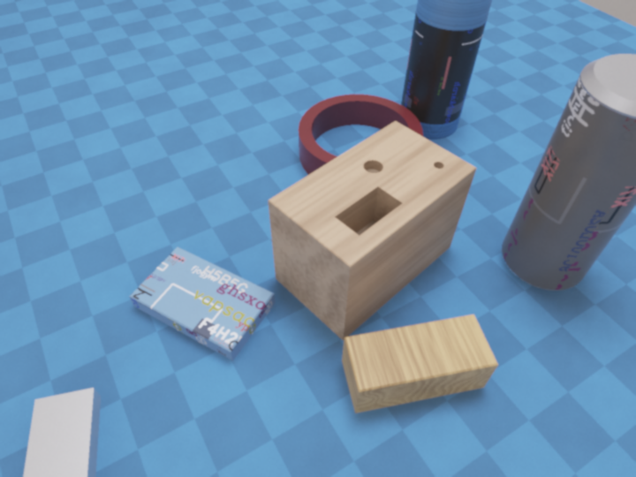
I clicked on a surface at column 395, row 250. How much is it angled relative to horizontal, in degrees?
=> 90
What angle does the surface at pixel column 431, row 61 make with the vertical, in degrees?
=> 0
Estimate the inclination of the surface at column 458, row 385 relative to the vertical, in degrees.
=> 0
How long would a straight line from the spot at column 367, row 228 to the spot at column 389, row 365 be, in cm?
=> 8
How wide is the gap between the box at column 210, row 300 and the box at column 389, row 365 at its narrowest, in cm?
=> 5
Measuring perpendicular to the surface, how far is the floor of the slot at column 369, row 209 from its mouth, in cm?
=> 3
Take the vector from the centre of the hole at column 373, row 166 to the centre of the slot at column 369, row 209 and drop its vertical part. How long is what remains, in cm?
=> 3
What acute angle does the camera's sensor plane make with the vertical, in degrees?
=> 49
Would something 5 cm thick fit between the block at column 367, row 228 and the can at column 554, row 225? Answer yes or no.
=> No.
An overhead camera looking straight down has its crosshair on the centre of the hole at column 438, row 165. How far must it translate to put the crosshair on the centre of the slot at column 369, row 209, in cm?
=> 6
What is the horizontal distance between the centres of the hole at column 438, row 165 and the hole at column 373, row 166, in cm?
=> 4
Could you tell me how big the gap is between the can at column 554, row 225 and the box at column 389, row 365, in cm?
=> 6
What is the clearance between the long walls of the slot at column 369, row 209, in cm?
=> 2
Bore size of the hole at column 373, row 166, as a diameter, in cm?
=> 1
